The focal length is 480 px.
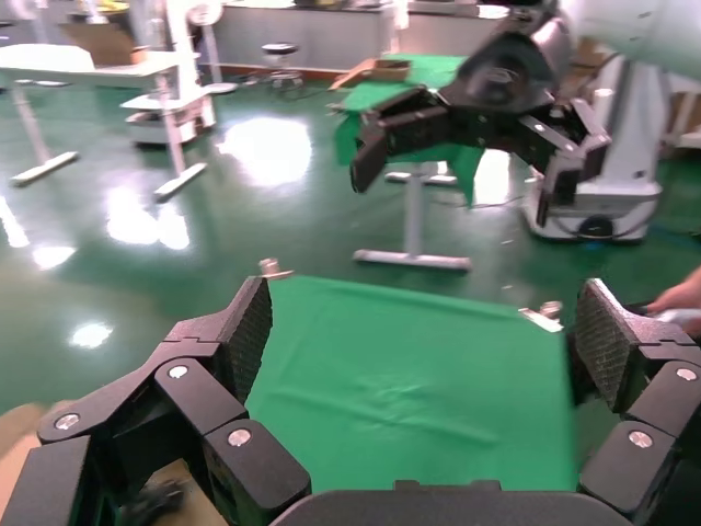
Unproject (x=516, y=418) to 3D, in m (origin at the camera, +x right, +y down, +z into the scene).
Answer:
(0.229, 0.213, 0.633)

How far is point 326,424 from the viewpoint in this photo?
0.640 m

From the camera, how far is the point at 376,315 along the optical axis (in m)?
0.831

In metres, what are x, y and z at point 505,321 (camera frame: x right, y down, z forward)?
(0.268, 0.101, 0.801)

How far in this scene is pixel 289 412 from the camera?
0.658 m

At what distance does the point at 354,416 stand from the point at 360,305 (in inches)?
9.78

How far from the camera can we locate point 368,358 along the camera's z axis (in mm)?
742

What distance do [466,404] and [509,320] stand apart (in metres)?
0.211

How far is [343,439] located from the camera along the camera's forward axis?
619mm

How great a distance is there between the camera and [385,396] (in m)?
0.676

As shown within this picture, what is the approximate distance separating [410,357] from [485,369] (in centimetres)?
11.7

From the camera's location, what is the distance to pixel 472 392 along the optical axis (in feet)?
2.210

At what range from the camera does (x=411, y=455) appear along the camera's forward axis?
23.42 inches

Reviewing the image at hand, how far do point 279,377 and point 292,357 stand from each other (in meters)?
0.044

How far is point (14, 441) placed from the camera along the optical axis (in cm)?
63.8

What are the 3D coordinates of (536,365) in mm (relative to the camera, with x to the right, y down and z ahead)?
(289, 159, 714)

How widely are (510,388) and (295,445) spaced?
31.6 centimetres

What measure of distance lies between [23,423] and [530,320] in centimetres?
76.1
